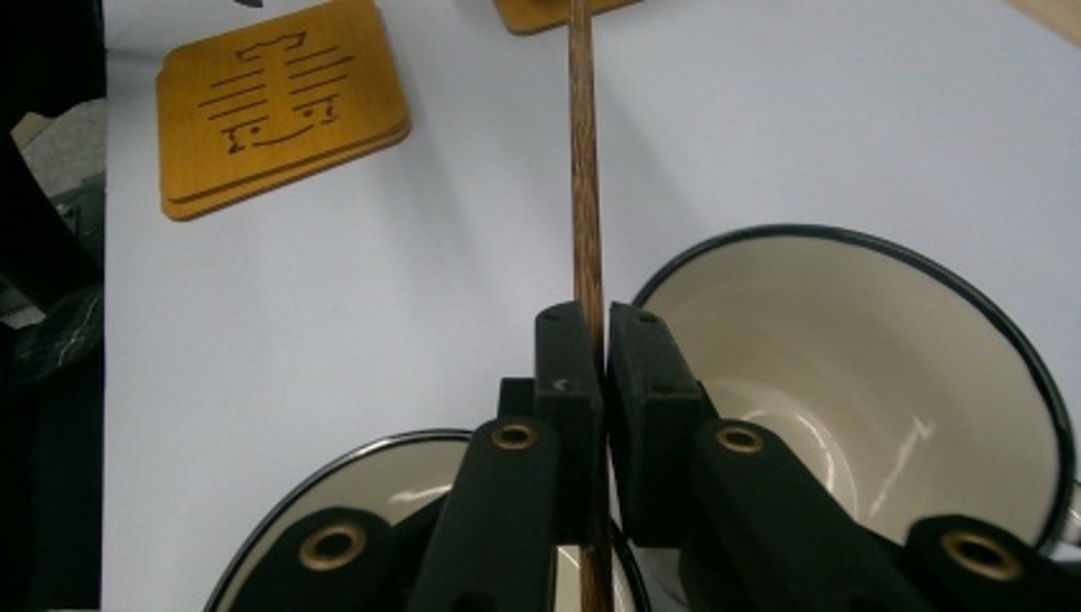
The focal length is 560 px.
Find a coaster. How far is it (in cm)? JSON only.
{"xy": [279, 93], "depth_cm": 32.7}
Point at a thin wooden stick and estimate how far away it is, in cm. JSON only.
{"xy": [597, 582], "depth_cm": 8.2}
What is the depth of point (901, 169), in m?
0.259
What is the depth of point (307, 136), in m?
0.305
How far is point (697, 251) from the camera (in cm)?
13.4
